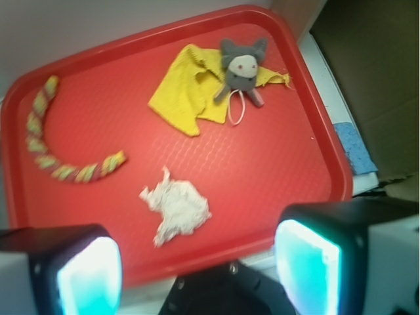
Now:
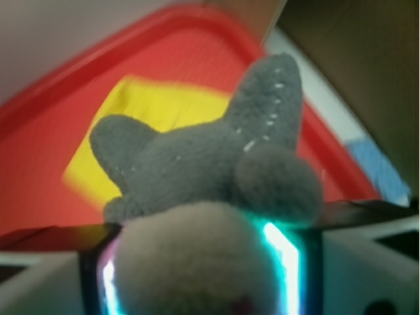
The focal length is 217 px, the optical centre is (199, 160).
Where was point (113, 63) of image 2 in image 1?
[197, 32]
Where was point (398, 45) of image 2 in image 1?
[379, 60]
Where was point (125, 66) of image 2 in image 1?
[204, 36]
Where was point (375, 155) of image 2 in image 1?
[354, 137]
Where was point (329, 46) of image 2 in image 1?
[341, 55]
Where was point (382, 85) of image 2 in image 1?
[367, 87]
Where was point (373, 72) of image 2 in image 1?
[363, 77]
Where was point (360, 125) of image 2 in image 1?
[351, 116]
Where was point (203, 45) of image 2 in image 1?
[258, 36]
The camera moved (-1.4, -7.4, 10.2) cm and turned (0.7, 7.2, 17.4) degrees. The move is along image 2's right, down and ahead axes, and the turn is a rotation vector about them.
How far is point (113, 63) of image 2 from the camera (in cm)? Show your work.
In image 1: (197, 32)
Lens distortion: small
Corrected for the turn = (197, 32) rotated by (-0.7, -7.2, -17.4) degrees = (132, 44)
Disparity in x = 132 − 113 = 19 px
Pixels from centre = 132 − 199 = -67 px
Depth = (focal length × move right − pixels from centre × move ahead) ÷ disparity = (217 × (-1.4) − (-67) × 10.2) ÷ 19 = (-303.8 − (-683.4)) ÷ 19 = 379.6 ÷ 19 = 20.0 cm
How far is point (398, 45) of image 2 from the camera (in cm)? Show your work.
In image 1: (379, 60)
Lens distortion: too large to triangulate
Depth ≈ 13.3 cm
